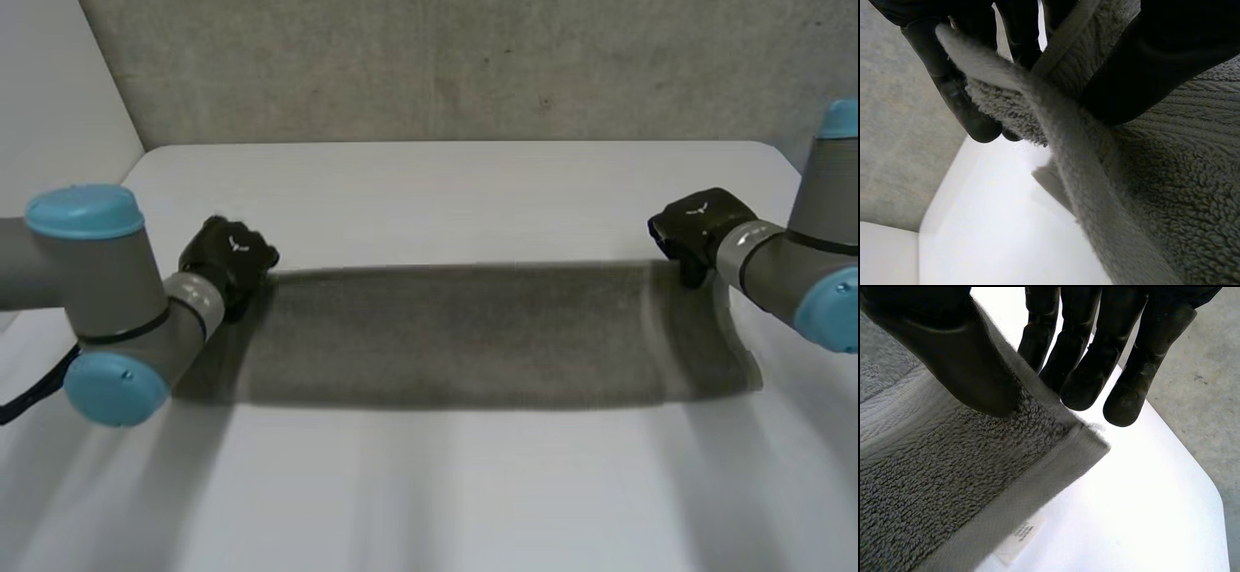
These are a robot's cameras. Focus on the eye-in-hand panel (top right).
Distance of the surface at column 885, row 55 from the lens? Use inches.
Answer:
17.9 inches
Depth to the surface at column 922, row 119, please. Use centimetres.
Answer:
51.0 centimetres
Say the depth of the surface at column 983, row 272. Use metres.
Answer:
0.249 metres
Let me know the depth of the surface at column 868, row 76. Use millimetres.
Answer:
449 millimetres
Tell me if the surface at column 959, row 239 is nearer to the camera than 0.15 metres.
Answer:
no
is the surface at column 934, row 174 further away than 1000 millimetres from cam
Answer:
no
